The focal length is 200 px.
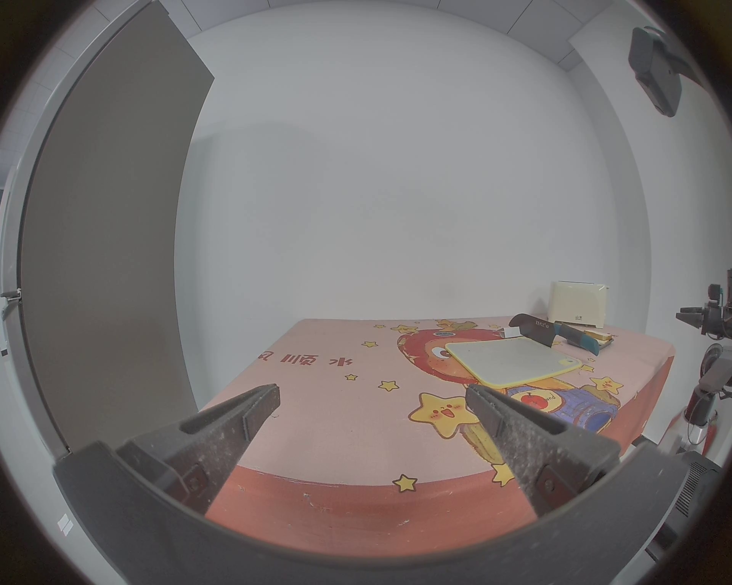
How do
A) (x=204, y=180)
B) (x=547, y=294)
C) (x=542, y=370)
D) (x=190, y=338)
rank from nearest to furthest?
1. (x=542, y=370)
2. (x=204, y=180)
3. (x=190, y=338)
4. (x=547, y=294)

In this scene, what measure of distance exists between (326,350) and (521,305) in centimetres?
83.5

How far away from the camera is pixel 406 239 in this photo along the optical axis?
0.685 m

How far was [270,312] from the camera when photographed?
0.677 metres

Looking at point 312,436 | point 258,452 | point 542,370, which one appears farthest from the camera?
point 542,370

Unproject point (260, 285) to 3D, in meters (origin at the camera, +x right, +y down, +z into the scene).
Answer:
(-0.381, -0.023, 0.669)

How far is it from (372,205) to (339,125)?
0.370 metres

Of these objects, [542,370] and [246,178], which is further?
[246,178]

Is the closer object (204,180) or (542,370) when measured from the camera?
(542,370)

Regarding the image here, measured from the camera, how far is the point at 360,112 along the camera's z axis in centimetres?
62.9

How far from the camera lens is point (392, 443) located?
17.1 cm

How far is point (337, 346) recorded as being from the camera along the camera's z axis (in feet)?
1.465

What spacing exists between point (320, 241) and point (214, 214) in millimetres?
458

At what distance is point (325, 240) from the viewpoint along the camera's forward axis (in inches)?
26.38

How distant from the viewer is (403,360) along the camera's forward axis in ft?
1.220

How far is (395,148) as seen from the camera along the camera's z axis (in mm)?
651

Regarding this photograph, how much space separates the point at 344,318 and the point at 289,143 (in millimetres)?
709

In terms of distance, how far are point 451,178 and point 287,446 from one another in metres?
0.889

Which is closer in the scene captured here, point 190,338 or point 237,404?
point 237,404

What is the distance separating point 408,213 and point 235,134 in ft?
2.634

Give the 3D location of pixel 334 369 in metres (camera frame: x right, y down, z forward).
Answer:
(-0.055, 0.138, 0.336)

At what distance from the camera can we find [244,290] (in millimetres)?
667

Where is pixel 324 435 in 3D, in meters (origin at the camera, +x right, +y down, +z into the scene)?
(-0.044, 0.154, 0.182)
